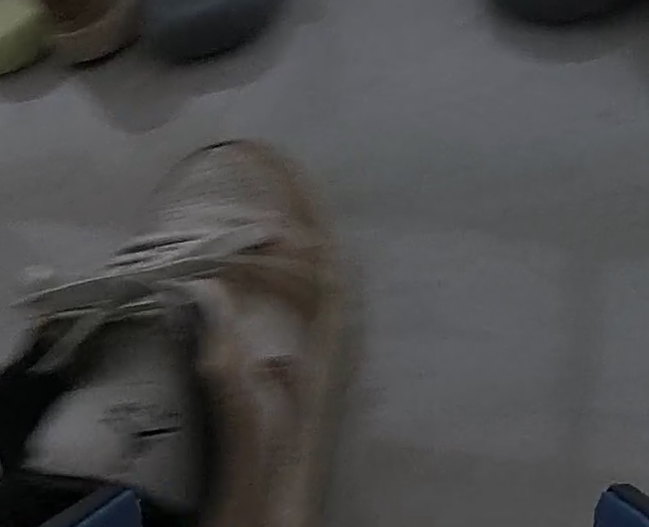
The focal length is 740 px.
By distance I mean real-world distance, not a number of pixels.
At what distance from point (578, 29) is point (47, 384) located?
33.9 centimetres

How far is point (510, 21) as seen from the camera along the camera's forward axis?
42.0cm

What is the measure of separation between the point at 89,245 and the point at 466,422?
234mm

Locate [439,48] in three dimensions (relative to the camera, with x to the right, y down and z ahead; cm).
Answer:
(6.6, -12.7, 42.1)

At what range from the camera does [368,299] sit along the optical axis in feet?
1.077

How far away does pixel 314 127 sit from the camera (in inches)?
16.02

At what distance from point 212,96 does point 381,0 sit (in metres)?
0.127

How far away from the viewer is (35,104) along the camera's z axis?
512 millimetres

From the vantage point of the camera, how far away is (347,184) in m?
0.374

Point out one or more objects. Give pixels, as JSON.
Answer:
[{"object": "sneaker", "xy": [232, 331]}]

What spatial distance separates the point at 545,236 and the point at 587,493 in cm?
12.1

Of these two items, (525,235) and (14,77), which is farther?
(14,77)

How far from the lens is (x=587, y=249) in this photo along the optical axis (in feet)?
1.026

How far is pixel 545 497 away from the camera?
0.835 feet

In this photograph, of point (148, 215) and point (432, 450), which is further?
point (148, 215)

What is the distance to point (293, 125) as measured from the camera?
41.2 centimetres

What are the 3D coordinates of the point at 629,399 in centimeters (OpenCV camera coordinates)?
(11.7, 5.2, 26.7)

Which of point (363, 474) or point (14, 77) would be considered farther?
point (14, 77)
